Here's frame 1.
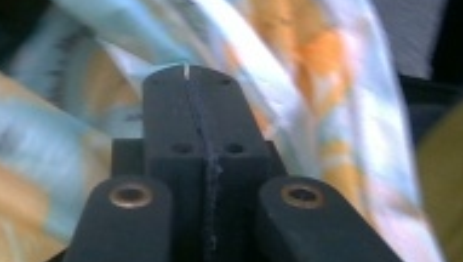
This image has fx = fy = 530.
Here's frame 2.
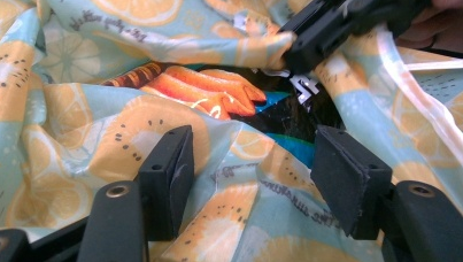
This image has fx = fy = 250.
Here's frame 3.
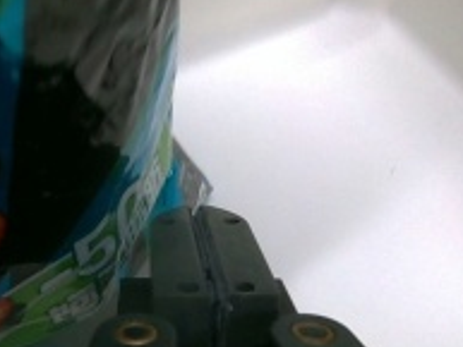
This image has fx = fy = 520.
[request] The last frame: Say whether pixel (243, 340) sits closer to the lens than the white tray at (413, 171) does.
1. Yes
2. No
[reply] 1. Yes
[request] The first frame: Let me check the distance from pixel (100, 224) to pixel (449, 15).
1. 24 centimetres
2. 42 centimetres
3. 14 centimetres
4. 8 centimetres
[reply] 2. 42 centimetres
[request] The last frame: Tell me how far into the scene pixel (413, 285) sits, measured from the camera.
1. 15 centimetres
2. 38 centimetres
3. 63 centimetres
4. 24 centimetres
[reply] 1. 15 centimetres
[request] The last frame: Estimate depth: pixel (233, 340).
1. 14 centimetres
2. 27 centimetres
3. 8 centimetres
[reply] 3. 8 centimetres
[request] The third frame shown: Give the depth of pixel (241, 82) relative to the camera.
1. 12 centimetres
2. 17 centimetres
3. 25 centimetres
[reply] 2. 17 centimetres
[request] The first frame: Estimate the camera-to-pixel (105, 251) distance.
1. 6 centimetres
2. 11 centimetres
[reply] 1. 6 centimetres
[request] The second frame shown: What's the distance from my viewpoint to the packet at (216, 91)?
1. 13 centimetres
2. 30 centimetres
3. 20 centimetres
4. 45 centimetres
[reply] 1. 13 centimetres
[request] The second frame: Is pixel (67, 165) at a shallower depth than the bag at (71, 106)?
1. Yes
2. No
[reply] 1. Yes
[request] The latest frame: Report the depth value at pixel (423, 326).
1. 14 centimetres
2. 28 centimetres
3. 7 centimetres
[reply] 1. 14 centimetres
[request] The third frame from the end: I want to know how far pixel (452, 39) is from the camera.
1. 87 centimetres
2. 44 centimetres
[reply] 2. 44 centimetres
